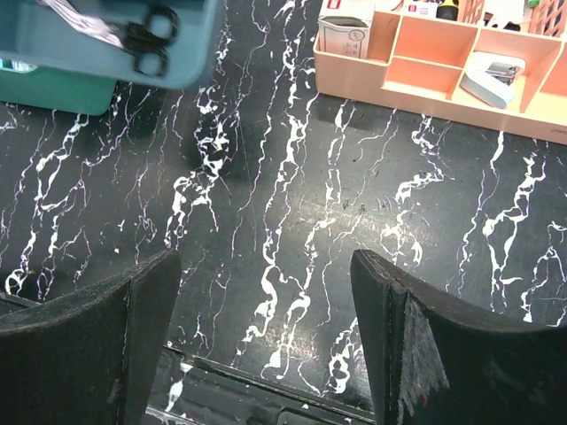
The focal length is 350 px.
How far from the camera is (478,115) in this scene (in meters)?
0.406

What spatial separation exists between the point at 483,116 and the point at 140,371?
0.441m

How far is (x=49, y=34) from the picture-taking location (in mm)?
319

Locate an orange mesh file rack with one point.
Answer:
[423,64]

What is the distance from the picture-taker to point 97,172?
1.594ft

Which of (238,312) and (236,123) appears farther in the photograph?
(236,123)

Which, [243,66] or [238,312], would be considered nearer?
[238,312]

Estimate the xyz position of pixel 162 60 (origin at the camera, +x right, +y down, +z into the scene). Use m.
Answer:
(-0.103, -0.132, 0.294)

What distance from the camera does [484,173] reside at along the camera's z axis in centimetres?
42.0

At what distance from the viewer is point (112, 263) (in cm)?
46.3

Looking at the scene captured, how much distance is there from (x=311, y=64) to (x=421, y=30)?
0.145m

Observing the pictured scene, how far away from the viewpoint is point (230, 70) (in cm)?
48.4

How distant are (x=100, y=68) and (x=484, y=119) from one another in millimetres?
415

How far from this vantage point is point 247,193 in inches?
17.86

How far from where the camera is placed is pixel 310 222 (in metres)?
0.438

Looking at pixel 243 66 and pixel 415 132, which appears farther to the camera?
pixel 243 66

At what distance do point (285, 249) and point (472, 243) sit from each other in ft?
0.732

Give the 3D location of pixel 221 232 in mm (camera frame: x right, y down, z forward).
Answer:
(-80, 21, 450)
